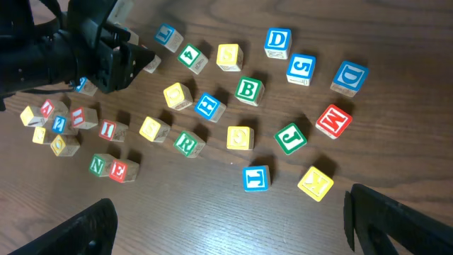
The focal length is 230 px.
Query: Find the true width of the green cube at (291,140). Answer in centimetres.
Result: roughly 3.0cm
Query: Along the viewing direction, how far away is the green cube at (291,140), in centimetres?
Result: roughly 28.2cm
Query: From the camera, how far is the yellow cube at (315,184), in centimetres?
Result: roughly 26.7cm
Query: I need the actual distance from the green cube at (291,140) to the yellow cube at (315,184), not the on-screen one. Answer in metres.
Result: roughly 0.057m
